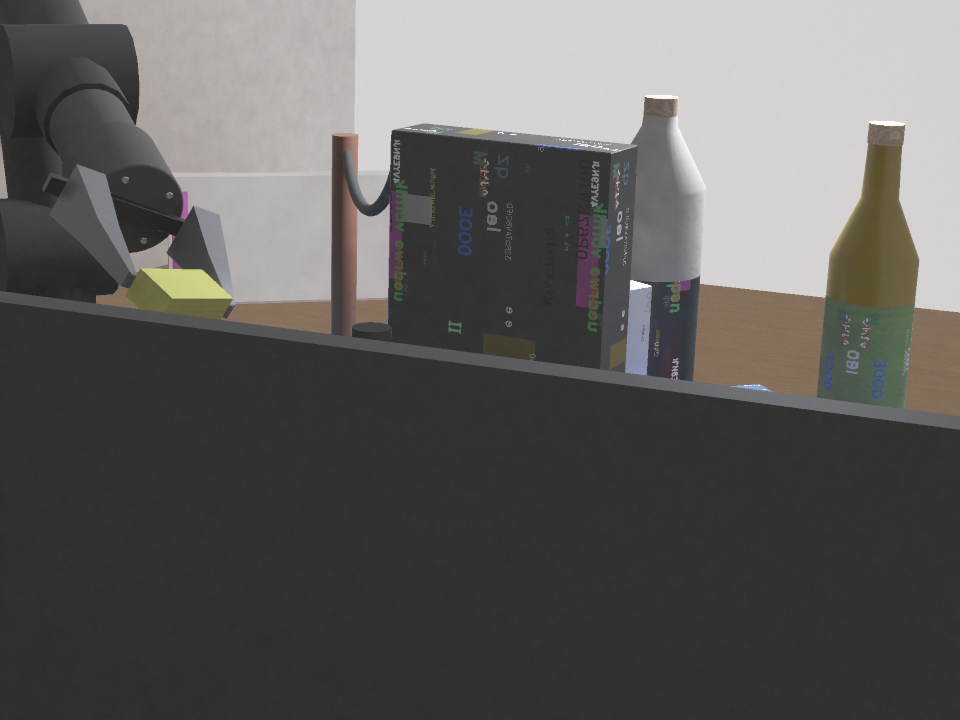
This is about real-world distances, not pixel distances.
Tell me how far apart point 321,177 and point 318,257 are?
5.58 inches

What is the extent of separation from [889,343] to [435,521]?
722 mm

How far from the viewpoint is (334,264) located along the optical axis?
1.69 m

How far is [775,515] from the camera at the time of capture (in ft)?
2.45

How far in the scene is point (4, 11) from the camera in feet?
4.29

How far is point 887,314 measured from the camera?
1.42 m

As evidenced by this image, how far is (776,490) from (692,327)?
0.75m

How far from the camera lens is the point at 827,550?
29.26 inches

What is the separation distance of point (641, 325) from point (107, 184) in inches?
20.00

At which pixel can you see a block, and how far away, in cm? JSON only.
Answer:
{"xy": [179, 293], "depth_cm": 102.2}

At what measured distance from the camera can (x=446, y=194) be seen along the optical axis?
4.282ft

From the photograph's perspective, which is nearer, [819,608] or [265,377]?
[819,608]

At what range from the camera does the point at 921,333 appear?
5371 mm

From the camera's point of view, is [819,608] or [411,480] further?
[411,480]

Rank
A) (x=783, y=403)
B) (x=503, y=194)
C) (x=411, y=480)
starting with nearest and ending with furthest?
1. (x=783, y=403)
2. (x=411, y=480)
3. (x=503, y=194)

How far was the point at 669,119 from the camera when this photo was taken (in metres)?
1.45

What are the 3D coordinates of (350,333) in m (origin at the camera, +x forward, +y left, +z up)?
(1.709, 0.133, 0.027)

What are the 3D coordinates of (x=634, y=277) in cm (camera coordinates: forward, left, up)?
(146.0, -13.6, 7.2)
